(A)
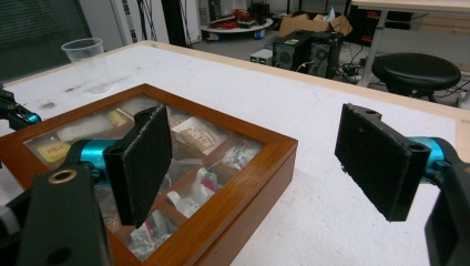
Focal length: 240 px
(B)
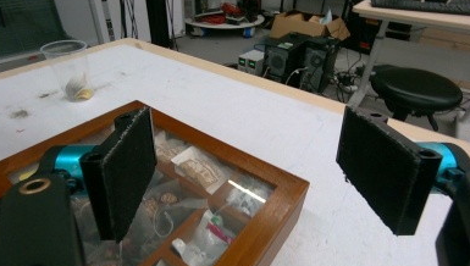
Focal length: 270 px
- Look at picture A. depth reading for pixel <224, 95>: 45.7 cm
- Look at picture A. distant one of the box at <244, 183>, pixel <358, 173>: the box at <244, 183>
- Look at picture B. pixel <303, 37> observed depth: 180.9 cm
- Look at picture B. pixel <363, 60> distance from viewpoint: 246.8 cm
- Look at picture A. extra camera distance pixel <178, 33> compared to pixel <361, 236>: 122.9 cm
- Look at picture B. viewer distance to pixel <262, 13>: 317.4 cm
